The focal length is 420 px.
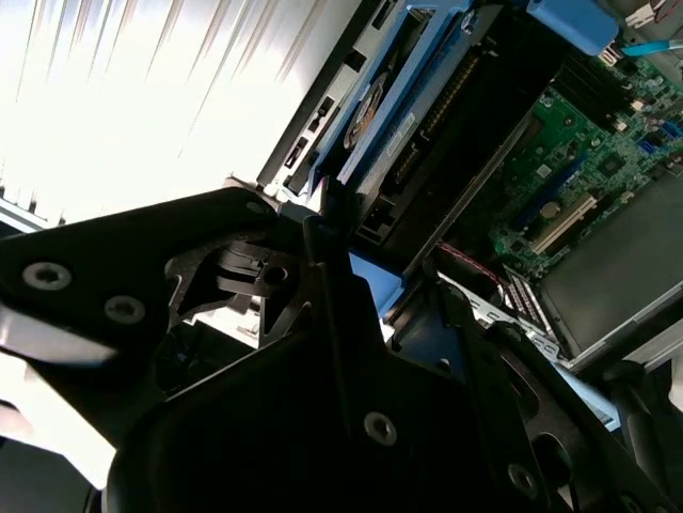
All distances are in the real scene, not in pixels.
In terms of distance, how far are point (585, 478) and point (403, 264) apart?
7.2 cm

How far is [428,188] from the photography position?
0.129 m

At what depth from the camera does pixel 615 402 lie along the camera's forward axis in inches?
23.59

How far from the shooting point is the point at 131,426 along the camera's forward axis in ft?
0.198

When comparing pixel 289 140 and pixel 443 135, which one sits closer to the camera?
pixel 443 135

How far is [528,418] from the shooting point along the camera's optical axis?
105mm

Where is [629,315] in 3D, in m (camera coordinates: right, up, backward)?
(0.256, -0.054, -0.370)

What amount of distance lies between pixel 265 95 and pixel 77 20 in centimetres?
20.1

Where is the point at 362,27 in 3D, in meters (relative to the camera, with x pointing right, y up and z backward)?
(0.014, 0.142, -0.263)

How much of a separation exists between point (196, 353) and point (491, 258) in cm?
124.7

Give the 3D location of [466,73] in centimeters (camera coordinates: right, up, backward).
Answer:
(3.5, 5.0, -11.5)

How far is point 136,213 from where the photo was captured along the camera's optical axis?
3.41 inches

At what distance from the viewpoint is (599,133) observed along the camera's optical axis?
43.2 cm

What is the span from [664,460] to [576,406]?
0.634 metres

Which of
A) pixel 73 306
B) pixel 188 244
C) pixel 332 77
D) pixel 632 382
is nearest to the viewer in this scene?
pixel 73 306

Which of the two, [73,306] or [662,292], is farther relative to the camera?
[662,292]

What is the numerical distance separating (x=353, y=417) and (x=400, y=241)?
7.6 centimetres

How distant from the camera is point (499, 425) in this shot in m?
0.080

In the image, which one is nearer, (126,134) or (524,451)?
(524,451)

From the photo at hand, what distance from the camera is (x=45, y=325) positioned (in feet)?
0.201

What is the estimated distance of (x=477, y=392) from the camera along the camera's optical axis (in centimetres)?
8.5

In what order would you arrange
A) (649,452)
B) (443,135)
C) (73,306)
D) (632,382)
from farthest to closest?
(632,382) → (649,452) → (443,135) → (73,306)
